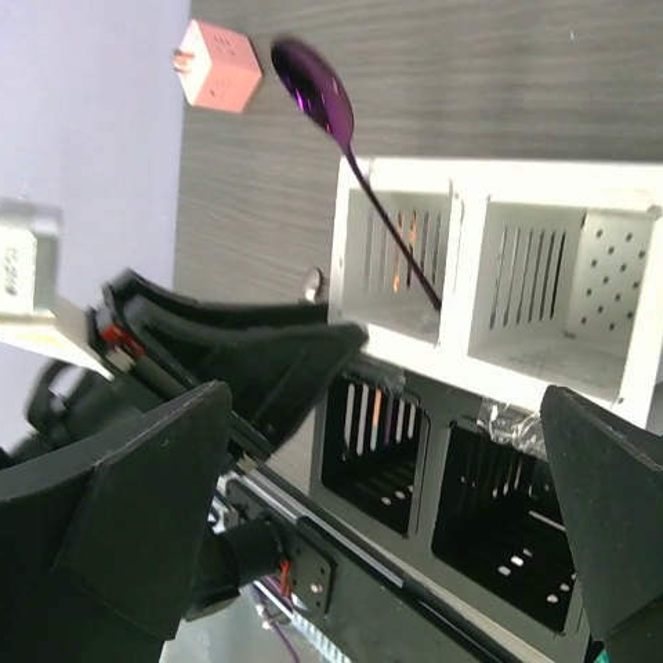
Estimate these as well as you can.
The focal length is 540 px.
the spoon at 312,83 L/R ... left
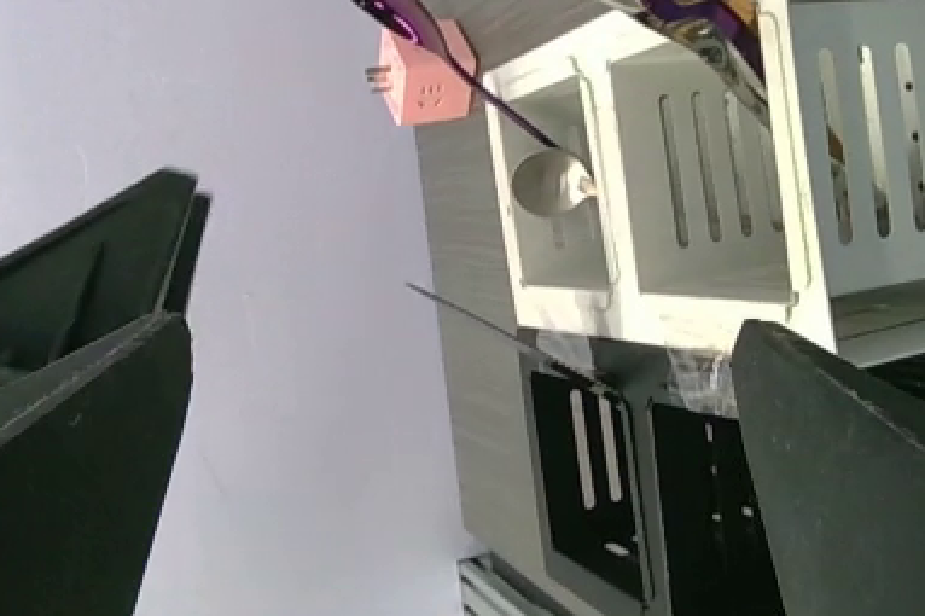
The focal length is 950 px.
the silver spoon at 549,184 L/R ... right
